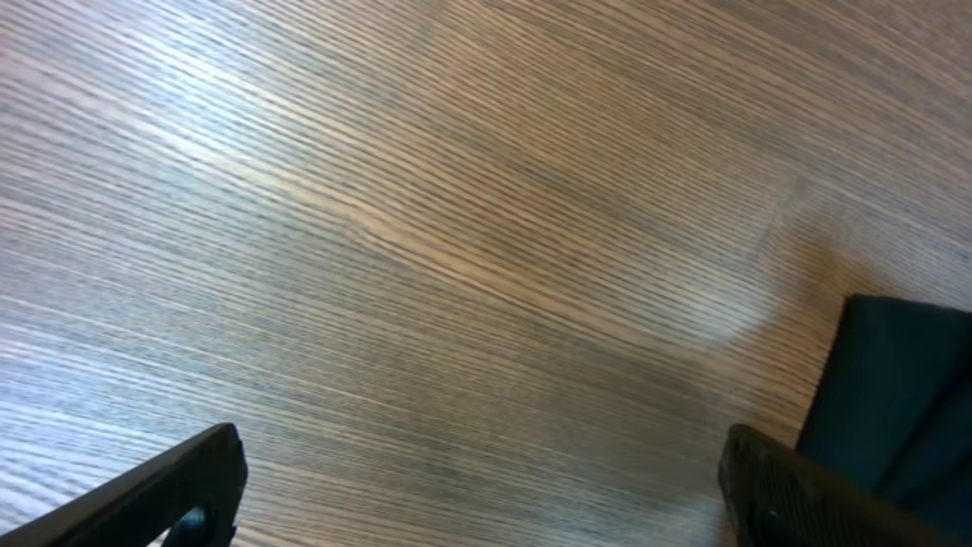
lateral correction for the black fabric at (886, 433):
right
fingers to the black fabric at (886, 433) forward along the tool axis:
10.4 cm
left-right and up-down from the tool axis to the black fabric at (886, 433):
18.9 cm right, 9.7 cm down
